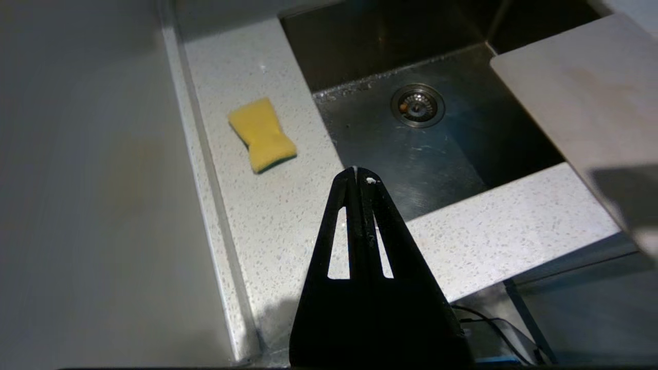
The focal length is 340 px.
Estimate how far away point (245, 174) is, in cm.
41.6
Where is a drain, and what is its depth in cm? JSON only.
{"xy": [417, 102], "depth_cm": 74.8}
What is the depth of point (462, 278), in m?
0.374
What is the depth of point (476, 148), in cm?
69.2
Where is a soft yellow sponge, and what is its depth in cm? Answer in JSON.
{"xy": [252, 118], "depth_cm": 41.6}
